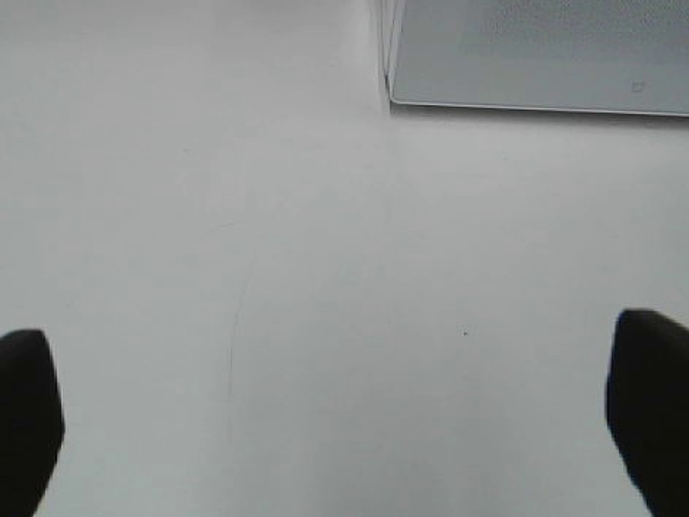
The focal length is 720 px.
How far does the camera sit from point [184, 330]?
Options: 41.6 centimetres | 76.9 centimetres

41.6 centimetres

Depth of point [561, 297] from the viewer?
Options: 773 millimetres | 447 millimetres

447 millimetres

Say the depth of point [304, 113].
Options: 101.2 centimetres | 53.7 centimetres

53.7 centimetres

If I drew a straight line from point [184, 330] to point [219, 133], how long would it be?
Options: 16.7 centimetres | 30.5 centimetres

16.7 centimetres

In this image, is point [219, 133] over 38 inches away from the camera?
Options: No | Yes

No

